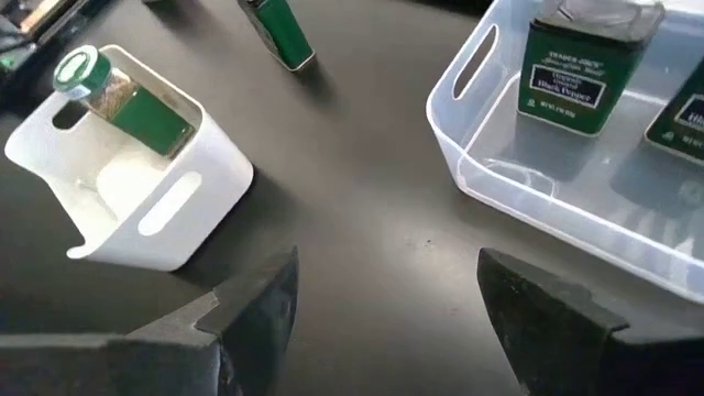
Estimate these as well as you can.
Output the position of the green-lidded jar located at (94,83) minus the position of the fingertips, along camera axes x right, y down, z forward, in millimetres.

(-215, -109, 165)

